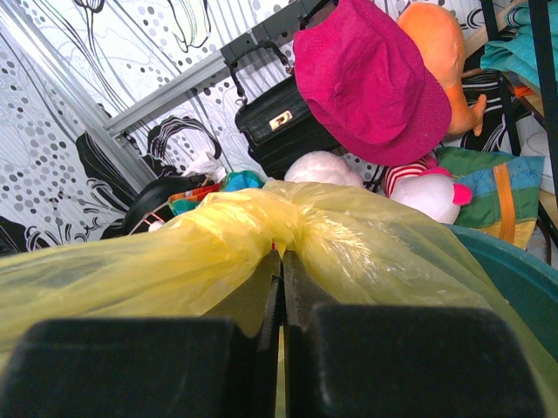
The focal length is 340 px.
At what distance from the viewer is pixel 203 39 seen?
0.61 m

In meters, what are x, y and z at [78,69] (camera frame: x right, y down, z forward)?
(-0.425, -0.306, 0.706)

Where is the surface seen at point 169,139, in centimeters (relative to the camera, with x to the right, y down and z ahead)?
(-25.0, -16.8, 76.4)

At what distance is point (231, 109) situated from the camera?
2.233 feet

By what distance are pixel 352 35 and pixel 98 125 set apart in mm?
606

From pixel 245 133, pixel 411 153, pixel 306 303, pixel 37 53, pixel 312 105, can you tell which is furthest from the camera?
pixel 37 53

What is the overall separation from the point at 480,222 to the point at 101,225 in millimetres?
734

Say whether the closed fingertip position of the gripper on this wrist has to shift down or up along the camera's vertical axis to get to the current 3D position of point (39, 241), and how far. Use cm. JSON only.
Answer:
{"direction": "down", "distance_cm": 3.4}

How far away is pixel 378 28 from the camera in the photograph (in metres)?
0.42

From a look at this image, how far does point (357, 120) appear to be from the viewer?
0.47 m

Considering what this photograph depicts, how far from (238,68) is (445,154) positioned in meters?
0.40

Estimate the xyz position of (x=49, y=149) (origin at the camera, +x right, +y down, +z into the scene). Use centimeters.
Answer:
(-46.9, -13.1, 67.9)

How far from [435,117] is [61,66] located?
0.73m

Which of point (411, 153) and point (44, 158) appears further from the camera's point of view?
point (44, 158)

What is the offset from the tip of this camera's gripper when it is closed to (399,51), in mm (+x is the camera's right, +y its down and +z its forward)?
(153, -226, 281)

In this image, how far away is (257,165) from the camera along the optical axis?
0.75m

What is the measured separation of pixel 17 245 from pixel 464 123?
2.559 feet

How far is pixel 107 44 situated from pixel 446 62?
61.3 cm

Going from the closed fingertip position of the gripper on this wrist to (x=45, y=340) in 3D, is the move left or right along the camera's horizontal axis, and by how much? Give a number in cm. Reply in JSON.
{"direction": "left", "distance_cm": 2.3}

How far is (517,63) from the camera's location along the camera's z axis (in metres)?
0.39

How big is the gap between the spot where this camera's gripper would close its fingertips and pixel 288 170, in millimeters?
465

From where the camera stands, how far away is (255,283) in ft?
0.33

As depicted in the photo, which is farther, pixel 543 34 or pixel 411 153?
pixel 411 153

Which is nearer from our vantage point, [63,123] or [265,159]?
[265,159]

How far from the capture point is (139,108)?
28.03 inches

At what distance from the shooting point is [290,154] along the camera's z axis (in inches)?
24.62

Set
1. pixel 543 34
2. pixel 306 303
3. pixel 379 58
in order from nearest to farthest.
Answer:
pixel 306 303 < pixel 543 34 < pixel 379 58
